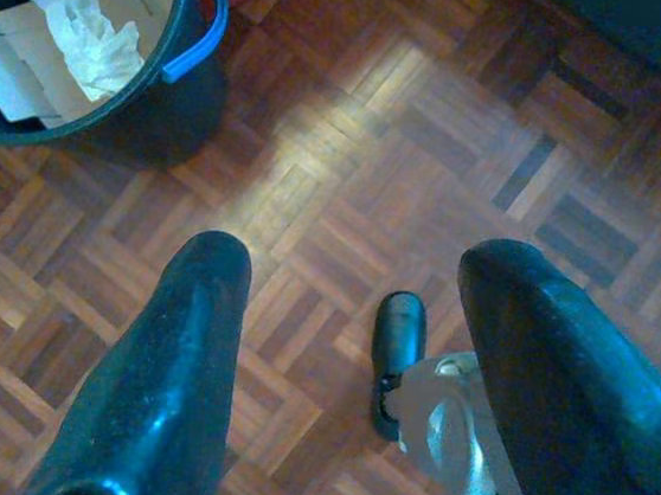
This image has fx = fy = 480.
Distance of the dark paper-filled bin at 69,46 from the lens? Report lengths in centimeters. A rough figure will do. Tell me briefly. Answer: Depth: 56 cm.
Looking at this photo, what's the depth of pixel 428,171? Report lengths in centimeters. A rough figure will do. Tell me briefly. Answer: Looks like 68 cm.
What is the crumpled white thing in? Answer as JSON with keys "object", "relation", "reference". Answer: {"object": "crumpled white thing", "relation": "in", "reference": "dark bin with blue handle"}
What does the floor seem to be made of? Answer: Wood parquet
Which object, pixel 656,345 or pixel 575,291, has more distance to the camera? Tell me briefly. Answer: Probably pixel 656,345.
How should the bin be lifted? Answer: By its blue handle, keeping it upright
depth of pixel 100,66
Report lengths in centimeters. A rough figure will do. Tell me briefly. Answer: That's 57 cm.
